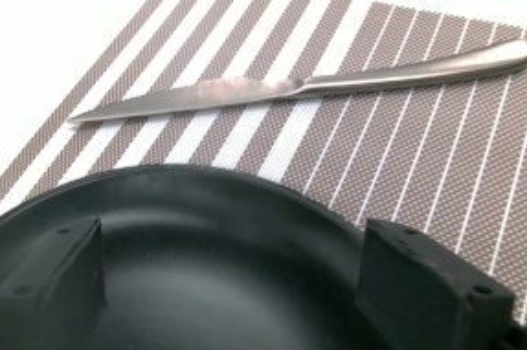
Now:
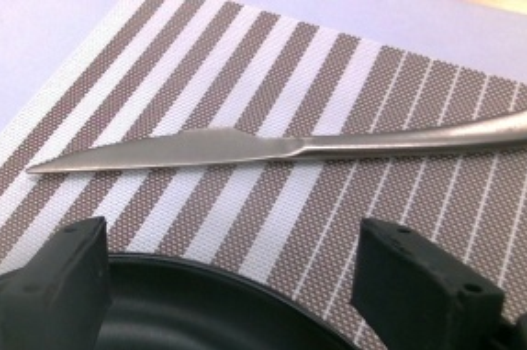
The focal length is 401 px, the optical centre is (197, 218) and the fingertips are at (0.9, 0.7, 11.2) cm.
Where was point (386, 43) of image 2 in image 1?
out of view
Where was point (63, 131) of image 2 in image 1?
[97, 89]
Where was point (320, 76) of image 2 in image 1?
[318, 30]
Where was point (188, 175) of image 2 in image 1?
[204, 116]
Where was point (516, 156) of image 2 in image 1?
[493, 82]
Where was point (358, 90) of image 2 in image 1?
[352, 38]
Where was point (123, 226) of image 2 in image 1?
[150, 160]
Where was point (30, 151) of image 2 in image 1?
[70, 106]
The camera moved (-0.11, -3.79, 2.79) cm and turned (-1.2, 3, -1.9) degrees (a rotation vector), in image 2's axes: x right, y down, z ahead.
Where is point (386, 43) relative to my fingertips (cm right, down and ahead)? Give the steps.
Same point in image 1: out of view, so can't triangulate
Depth ≈ 20.2 cm
Right of the camera ≈ 9.6 cm
Down from the camera ≈ -9.0 cm
Offset = (right, down, depth) - fingertips = (9.6, -9.0, 20.2) - (0.9, 0.7, 11.2) = (8.7, -9.7, 9.0) cm
If I closed now, would that point be between the fingertips? no
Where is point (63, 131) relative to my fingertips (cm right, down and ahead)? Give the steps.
Same point in image 1: (97, 89)
Lens distortion: small
Corrected for the turn = (97, 89) rotated by (1.2, -3, 1.9) degrees = (78, 74)
Disparity in y = 74 - 131 = -57 px
Pixels from centre = 74 - 218 = -144 px
Depth = (focal length · move down - pixels from centre · move ahead) / disparity = (401 · (-3.79) - (-144) · 2.79) / (-57) = (-1519.79 - (-401.76)) / (-57) = -1118.03 / (-57) = 19.6 cm
Right of the camera = (x - centre x) · depth / focal length = (63 - 197) · 19.6 / 401 = -6.5 cm
Down from the camera = (y - centre y) · depth / focal length = (131 - 218) · 19.6 / 401 = -4.3 cm
Offset = (right, down, depth) - fingertips = (-6.5, -4.3, 19.6) - (0.9, 0.7, 11.2) = (-7.4, -5.0, 8.4) cm
If I closed now, would that point be between the fingertips? no
